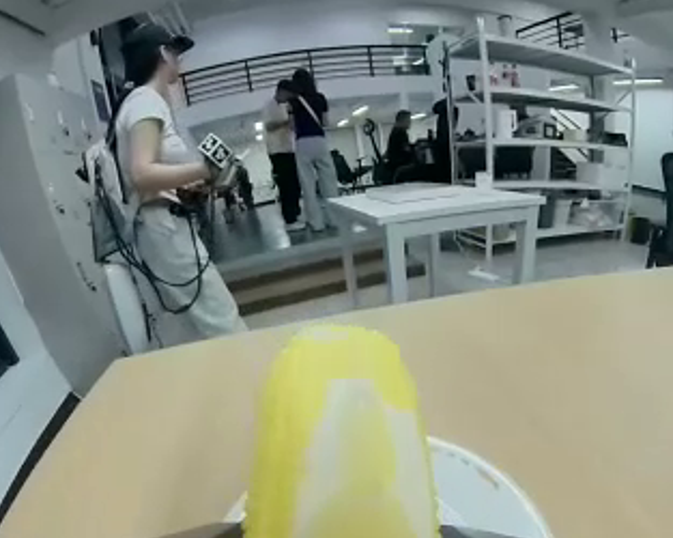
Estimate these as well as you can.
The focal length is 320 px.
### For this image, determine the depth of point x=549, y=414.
Depth: 0.17m.

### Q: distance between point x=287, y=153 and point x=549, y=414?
About 3.63m apart.

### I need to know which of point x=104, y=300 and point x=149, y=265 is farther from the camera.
Point x=104, y=300.

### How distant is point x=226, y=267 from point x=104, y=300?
Straight line: 1.31m.

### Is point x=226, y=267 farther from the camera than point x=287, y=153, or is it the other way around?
It's point x=287, y=153.

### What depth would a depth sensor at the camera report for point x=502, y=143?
Roughly 2.48m.

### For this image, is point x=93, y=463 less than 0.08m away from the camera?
No.

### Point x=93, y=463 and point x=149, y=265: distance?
Close to 1.08m.

